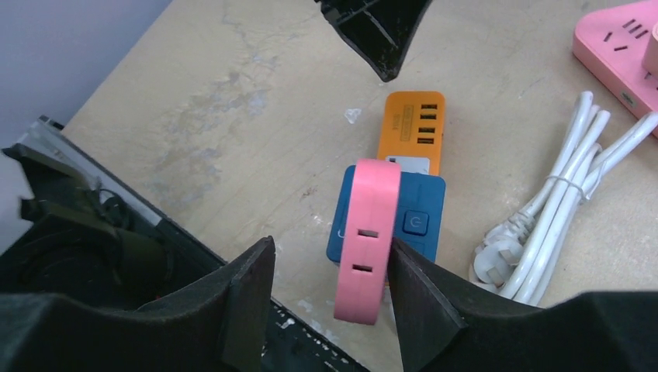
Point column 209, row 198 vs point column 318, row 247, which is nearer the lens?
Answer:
point column 318, row 247
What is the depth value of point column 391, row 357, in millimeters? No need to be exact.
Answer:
243 mm
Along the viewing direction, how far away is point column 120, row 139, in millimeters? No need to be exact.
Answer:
391 mm
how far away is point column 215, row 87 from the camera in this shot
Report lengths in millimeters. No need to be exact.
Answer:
384 mm
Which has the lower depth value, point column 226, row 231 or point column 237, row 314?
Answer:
point column 237, row 314
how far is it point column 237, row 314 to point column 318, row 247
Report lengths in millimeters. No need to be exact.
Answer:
201 mm
